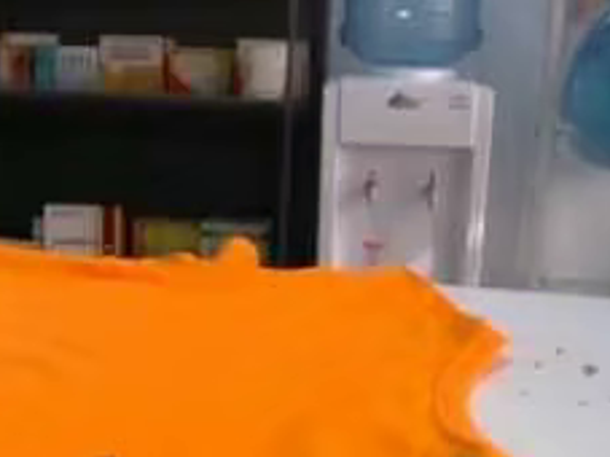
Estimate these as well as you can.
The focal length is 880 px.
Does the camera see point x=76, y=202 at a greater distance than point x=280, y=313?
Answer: yes
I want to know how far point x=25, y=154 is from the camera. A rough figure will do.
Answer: 209 centimetres
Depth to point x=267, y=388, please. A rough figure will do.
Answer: 48 centimetres
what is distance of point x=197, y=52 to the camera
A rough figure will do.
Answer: 190 centimetres
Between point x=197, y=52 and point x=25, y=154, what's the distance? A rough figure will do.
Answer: 52 centimetres
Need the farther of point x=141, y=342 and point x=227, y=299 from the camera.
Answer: point x=227, y=299
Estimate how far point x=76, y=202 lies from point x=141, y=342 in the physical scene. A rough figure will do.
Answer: 163 centimetres
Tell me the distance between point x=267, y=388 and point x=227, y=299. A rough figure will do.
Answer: 16 centimetres
